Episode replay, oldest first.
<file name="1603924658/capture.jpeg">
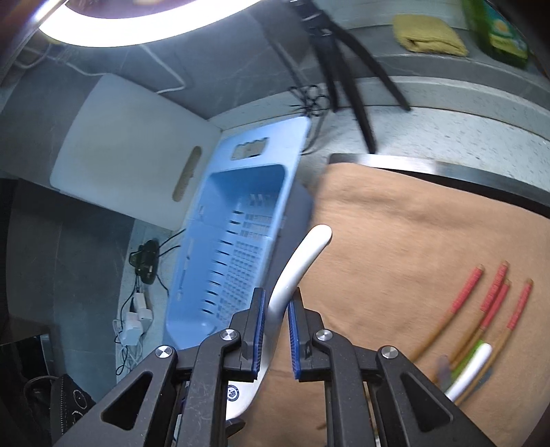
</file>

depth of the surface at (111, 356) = 22.0 inches
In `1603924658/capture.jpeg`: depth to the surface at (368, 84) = 8.4 inches
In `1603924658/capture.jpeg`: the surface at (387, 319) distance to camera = 6.1 inches
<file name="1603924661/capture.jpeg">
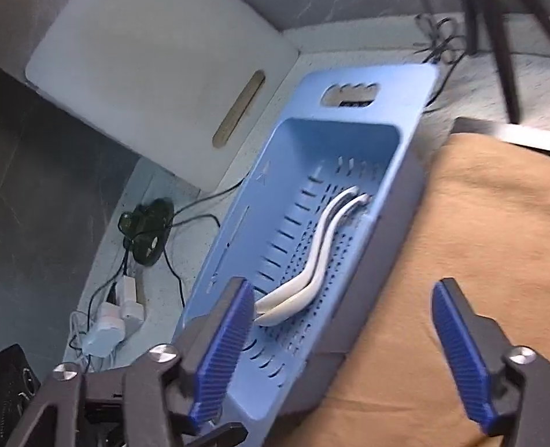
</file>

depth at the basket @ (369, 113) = 11.1 inches
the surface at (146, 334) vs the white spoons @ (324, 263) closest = the white spoons @ (324, 263)
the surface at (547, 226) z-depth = 7.5 inches
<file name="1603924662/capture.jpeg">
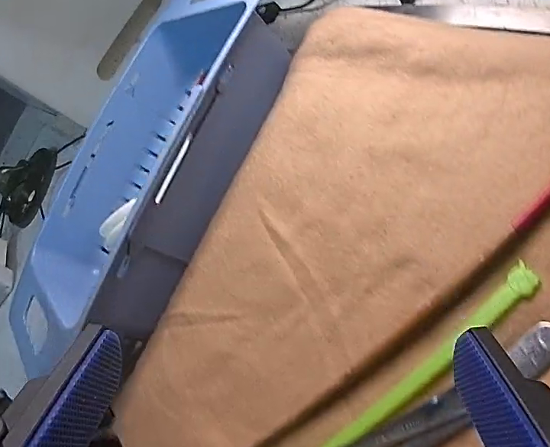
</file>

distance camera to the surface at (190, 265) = 12.2 inches
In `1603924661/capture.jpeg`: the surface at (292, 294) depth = 13.3 inches
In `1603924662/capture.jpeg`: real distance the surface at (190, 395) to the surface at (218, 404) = 0.9 inches
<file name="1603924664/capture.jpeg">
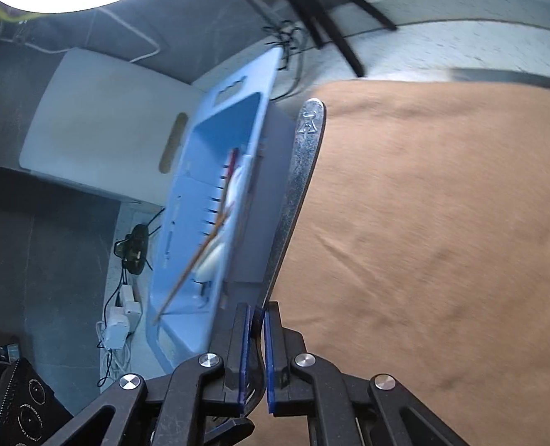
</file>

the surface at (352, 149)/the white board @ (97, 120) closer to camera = the surface at (352, 149)
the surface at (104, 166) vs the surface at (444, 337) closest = the surface at (444, 337)
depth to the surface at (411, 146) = 6.5 inches
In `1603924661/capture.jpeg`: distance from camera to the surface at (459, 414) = 7.6 inches
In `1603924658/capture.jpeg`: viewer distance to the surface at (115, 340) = 22.2 inches
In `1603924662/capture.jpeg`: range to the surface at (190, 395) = 10.3 inches
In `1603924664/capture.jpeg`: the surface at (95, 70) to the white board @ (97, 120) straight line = 4.7 inches
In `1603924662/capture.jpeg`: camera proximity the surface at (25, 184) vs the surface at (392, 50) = the surface at (392, 50)
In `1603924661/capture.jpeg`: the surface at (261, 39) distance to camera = 20.4 inches
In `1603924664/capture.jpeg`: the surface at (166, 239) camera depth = 13.3 inches
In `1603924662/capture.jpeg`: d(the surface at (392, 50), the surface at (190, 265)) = 7.4 inches
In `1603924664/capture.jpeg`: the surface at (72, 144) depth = 14.5 inches
